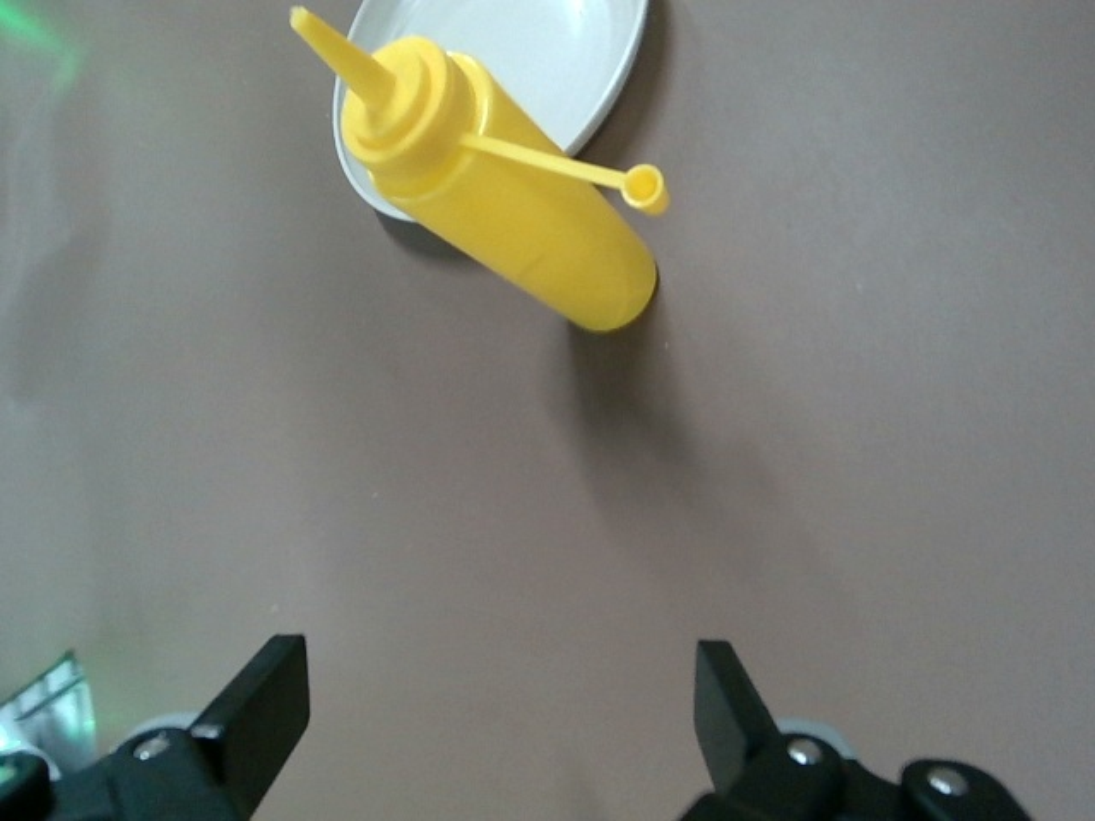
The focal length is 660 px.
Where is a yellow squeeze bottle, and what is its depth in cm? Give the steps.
Location: (447, 146)
Opposite edges: (428, 227), (507, 95)
Size in the image = sqrt((507 - 428)^2 + (227 - 95)^2) = 154 px
Actual size ≈ 4.7 cm
Depth = focal length * actual size / size in the image = 660 * 4.7 / 154 = 20.1 cm
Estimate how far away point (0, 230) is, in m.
0.649
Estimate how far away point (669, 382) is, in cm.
29.1
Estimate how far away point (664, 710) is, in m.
0.273
